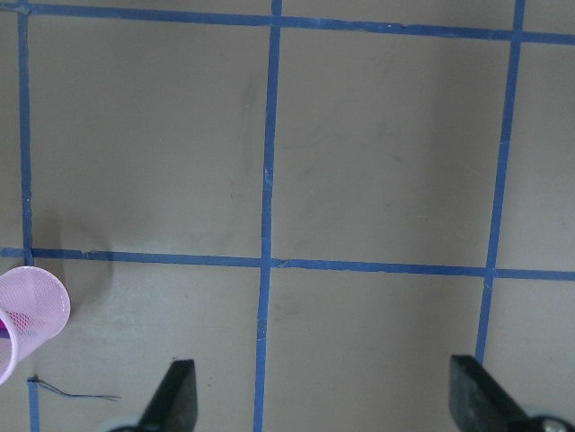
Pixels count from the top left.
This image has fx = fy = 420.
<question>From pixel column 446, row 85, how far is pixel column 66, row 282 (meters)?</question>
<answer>approx 0.437 m</answer>
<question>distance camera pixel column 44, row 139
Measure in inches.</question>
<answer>Somewhere near 16.4 in.</answer>
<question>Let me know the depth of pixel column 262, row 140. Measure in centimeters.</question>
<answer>Roughly 41.9 cm from the viewpoint.</answer>
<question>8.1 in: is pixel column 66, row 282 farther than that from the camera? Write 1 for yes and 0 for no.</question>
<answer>1</answer>
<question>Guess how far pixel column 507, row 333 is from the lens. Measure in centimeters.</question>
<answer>Estimated at 45.1 cm.</answer>
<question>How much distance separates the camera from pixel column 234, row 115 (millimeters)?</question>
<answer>Looks like 415 mm.</answer>
